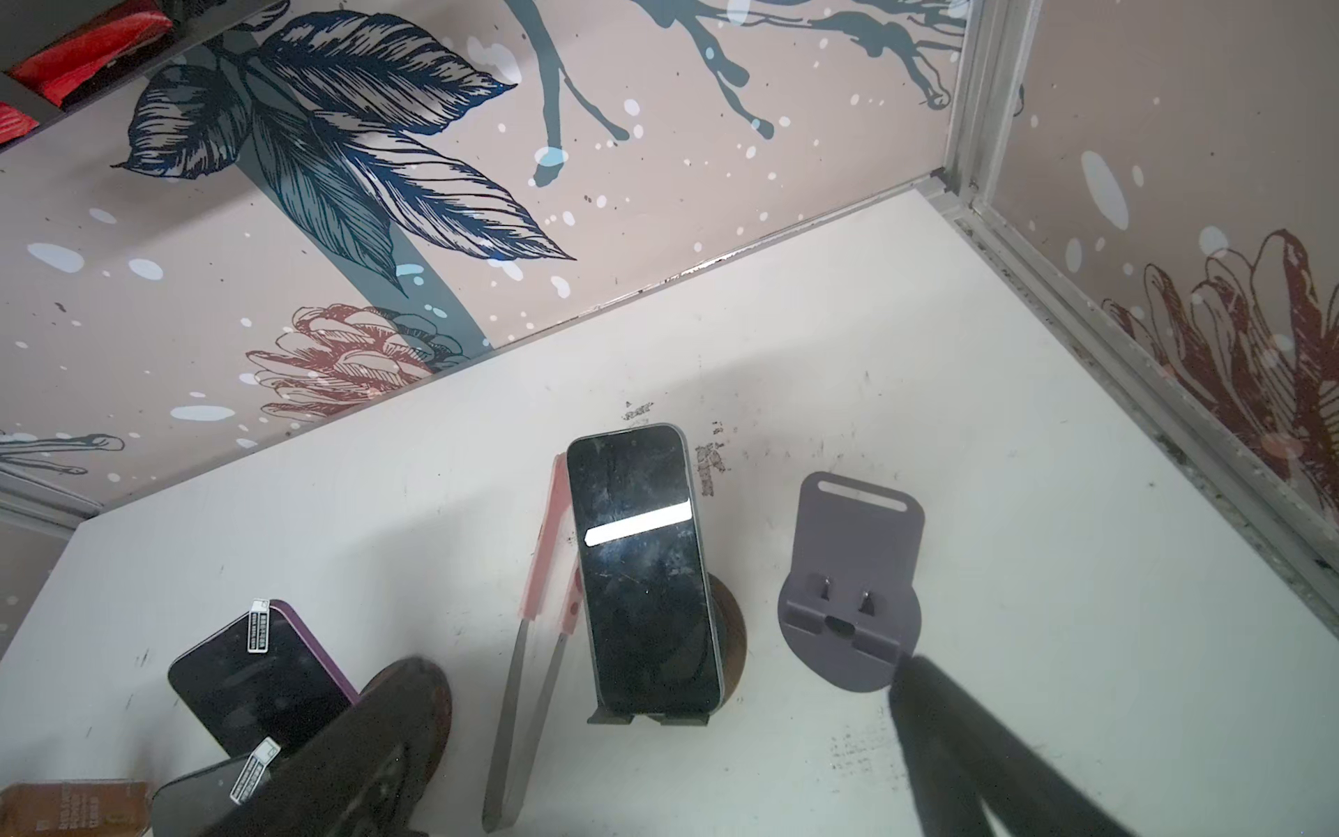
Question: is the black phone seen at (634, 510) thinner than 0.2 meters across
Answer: Yes

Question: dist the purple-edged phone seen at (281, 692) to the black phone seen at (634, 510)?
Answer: 0.237 meters

